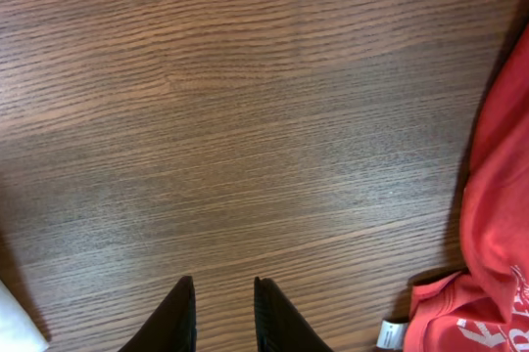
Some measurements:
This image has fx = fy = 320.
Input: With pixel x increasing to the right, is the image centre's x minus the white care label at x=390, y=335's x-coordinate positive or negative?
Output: negative
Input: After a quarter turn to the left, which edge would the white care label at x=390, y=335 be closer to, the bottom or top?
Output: top
